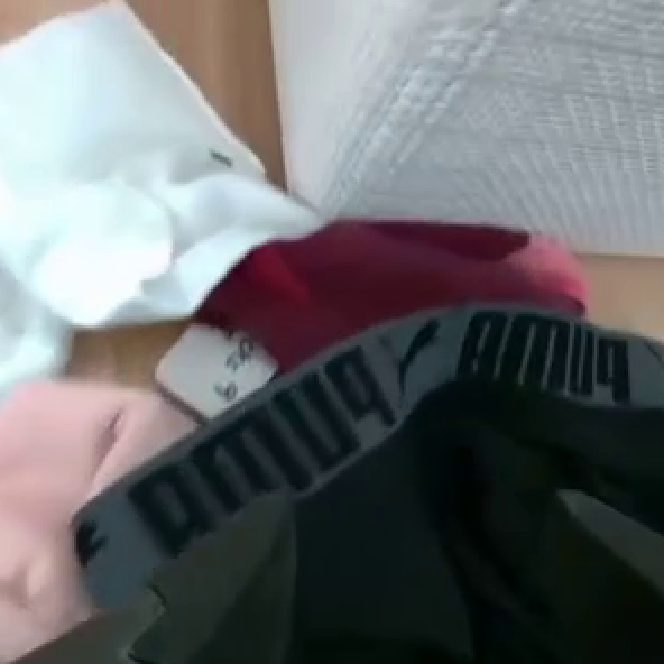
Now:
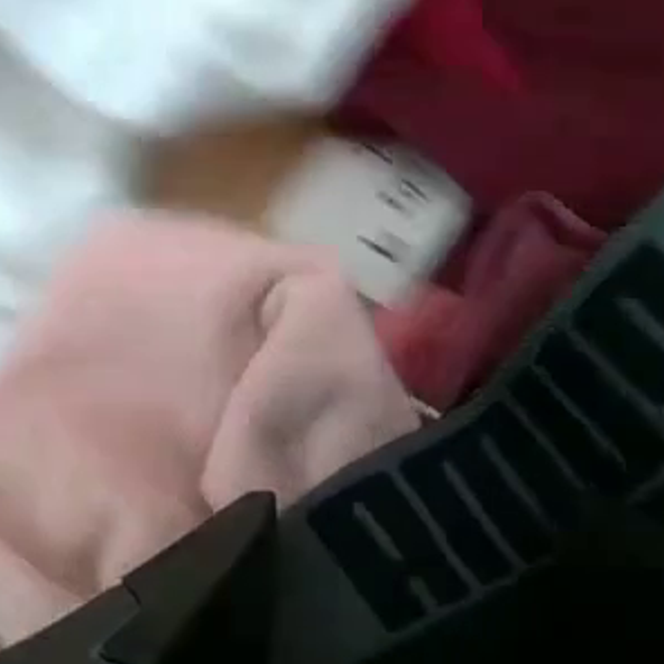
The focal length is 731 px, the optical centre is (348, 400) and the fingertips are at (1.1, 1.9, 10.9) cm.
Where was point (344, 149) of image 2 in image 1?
[204, 330]
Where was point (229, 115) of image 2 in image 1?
[134, 320]
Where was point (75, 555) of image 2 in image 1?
[10, 584]
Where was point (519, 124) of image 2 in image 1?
[306, 324]
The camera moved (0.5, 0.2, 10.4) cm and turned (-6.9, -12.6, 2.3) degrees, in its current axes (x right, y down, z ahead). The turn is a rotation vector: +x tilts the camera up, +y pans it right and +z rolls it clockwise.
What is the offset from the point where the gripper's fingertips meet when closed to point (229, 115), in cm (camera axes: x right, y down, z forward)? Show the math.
Match in image 1: (134, 320)
Lens distortion: small
Corrected for the turn = (134, 320) rotated by (6.9, 12.6, -2.3) degrees = (293, 239)
Disparity in y = 239 - 115 = 124 px
Pixels from centre = 239 - 400 = -161 px
Depth = (focal length · move down - pixels from centre · move ahead) / disparity = (731 · 0.2 - (-161) · 10.4) / 124 = (146.2 - (-1674.4)) / 124 = 1820.6 / 124 = 14.7 cm
Right of the camera = (x - centre x) · depth / focal length = (229 - 348) · 14.7 / 731 = -2.4 cm
Down from the camera = (y - centre y) · depth / focal length = (115 - 400) · 14.7 / 731 = -5.7 cm
From the fingertips = (right, down, depth) - fingertips = (-2.4, -5.7, 14.7) - (1.1, 1.9, 10.9) = (-3.5, -7.6, 3.8) cm
Would closing now pinch that exact spot? no
